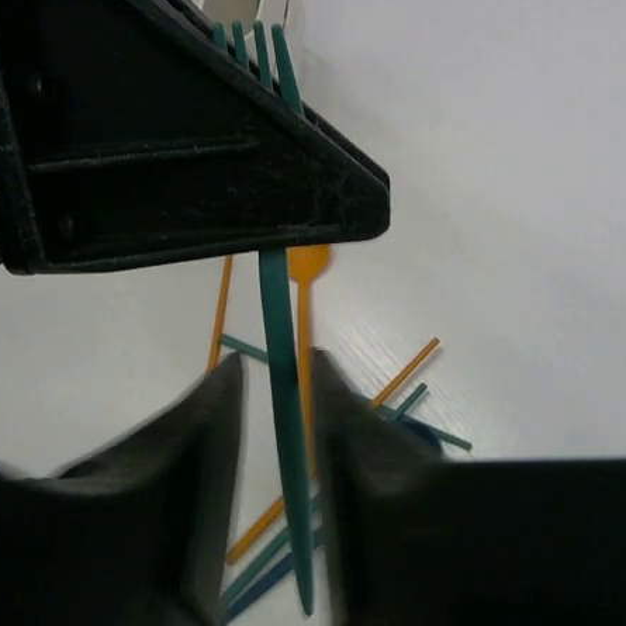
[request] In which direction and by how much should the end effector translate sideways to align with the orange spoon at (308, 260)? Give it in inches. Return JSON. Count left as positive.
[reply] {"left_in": -0.6}
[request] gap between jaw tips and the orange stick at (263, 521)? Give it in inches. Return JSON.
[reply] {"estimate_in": 8.6}
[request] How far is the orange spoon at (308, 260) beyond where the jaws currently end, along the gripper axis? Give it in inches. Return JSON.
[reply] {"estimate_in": 7.7}
